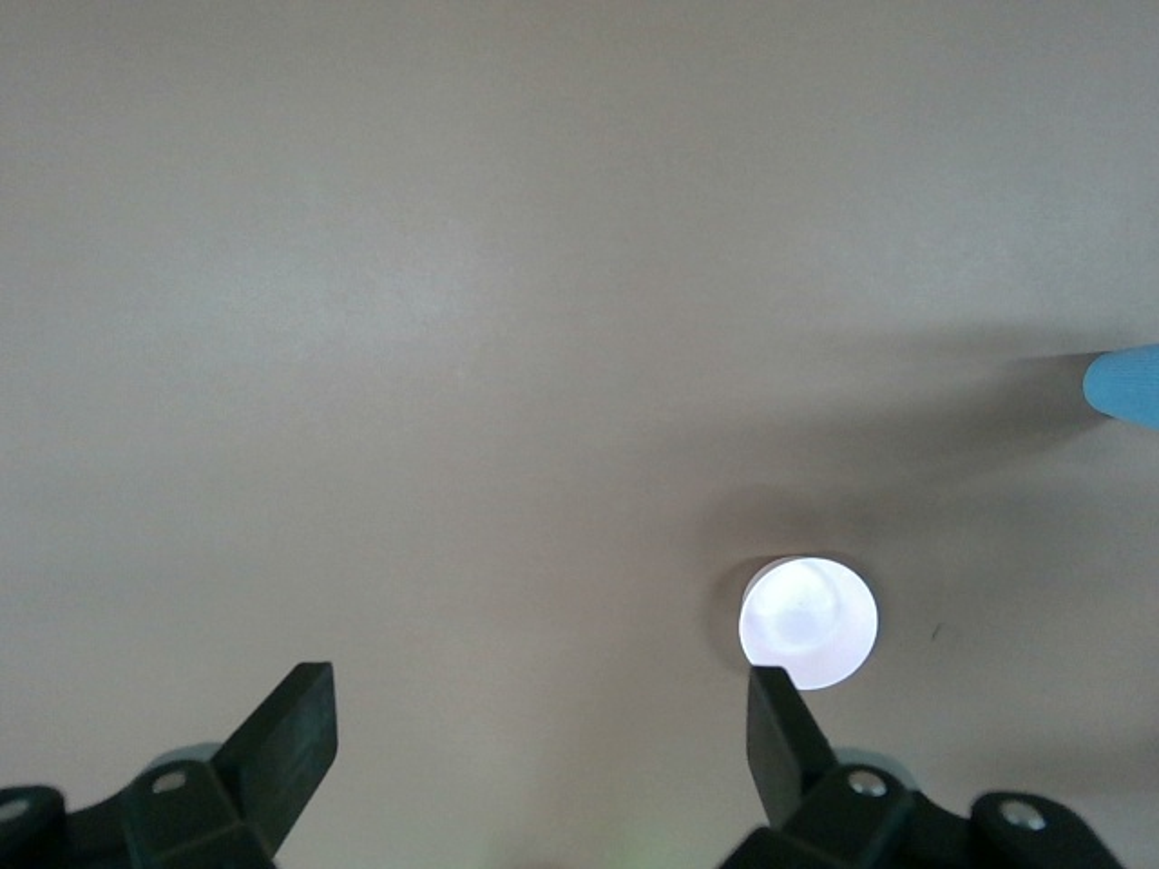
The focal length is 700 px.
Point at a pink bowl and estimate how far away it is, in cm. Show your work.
Location: (806, 623)
Opposite edges: (739, 624), (879, 624)
Span in the image = 879 - 739 = 140 px
Real span ≈ 12.3 cm
Distance = focal length × real span / span in the image = 700 × 12.3 / 140 = 61.5 cm
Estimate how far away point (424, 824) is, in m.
0.674
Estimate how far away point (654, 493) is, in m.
0.628
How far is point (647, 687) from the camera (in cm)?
65.3
